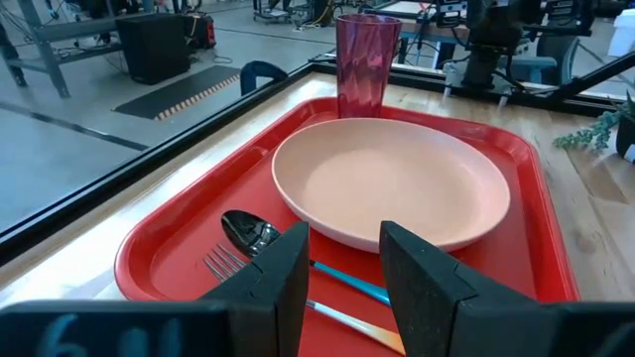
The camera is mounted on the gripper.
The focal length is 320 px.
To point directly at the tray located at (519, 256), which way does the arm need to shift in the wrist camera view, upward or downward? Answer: down
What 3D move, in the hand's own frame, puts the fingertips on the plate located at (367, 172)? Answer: right: 4.8 centimetres; down: 6.9 centimetres; forward: 28.0 centimetres
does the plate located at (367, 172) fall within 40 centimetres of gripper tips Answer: yes
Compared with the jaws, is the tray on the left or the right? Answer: right
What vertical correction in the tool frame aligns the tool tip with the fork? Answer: down: 10.6 centimetres
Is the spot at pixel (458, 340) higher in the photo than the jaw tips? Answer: no
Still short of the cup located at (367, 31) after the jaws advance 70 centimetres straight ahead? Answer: no
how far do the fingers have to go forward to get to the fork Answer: 13.9 centimetres
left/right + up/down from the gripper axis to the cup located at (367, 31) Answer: right: 4.9 centimetres; up: 9.5 centimetres
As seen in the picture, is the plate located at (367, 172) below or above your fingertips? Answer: above
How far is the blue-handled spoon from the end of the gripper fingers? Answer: 18.3 centimetres
